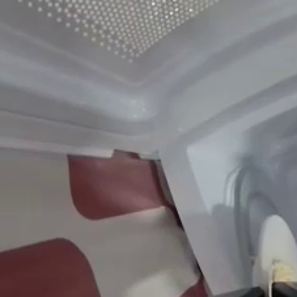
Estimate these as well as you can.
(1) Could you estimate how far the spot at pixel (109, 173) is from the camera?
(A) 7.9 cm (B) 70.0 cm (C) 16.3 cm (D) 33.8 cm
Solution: (C)
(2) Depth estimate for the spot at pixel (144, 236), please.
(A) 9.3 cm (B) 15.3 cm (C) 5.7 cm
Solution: (B)
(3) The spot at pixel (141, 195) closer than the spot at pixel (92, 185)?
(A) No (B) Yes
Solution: (A)
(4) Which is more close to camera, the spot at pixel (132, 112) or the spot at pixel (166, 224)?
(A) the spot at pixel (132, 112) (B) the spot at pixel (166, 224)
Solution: (A)
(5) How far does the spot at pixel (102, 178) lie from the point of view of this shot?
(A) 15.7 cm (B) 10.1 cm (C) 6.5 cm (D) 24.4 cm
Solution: (A)
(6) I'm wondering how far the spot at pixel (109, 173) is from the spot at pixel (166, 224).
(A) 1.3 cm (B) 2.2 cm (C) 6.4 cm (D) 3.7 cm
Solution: (C)
